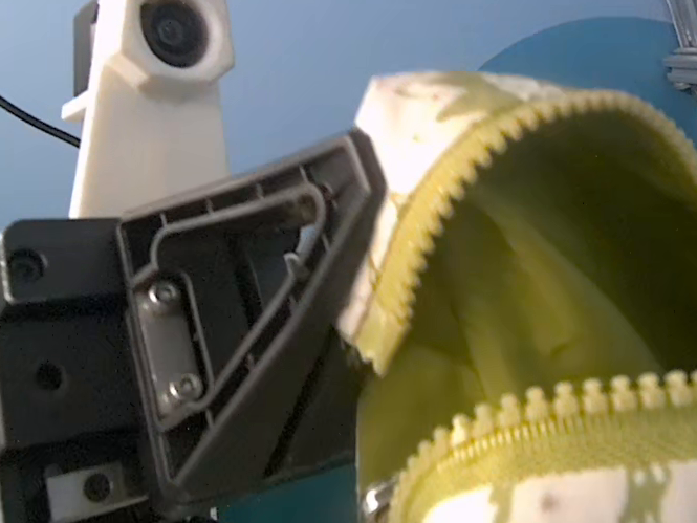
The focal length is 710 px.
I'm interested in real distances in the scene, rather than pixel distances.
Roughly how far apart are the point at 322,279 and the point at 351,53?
0.619 m

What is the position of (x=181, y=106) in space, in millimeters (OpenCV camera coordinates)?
(-47, -44, 210)

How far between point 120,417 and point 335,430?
48 millimetres

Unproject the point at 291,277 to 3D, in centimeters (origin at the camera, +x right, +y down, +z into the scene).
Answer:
(-1.0, 0.2, 14.4)

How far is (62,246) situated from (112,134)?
0.042m

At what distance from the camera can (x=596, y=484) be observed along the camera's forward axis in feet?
0.244

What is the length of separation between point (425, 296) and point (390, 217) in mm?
15

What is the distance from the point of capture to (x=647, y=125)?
104 millimetres

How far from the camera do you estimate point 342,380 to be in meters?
0.157

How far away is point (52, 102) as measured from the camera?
0.669 metres

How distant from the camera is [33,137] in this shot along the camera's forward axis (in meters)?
0.673

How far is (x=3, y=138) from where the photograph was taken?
2.193 ft

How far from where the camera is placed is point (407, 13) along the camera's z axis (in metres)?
0.724

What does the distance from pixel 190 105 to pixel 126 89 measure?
0.060 ft

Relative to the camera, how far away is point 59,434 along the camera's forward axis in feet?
0.534

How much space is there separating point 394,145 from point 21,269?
0.092 metres

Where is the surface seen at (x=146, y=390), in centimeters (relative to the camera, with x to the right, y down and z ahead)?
(-4.4, 2.6, 16.8)

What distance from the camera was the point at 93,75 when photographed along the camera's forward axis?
0.661 feet
